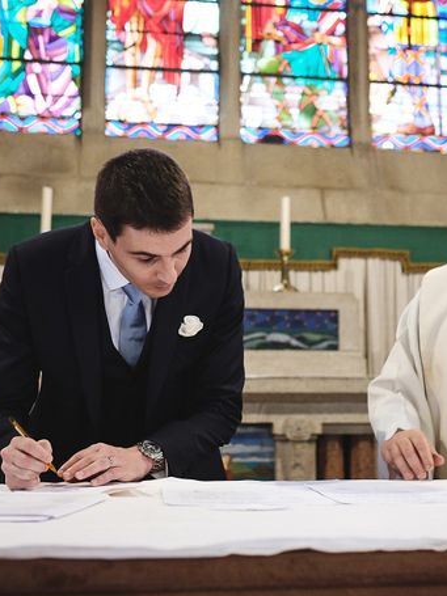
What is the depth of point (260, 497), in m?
1.683
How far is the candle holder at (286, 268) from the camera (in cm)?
608.2
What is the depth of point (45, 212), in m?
5.715
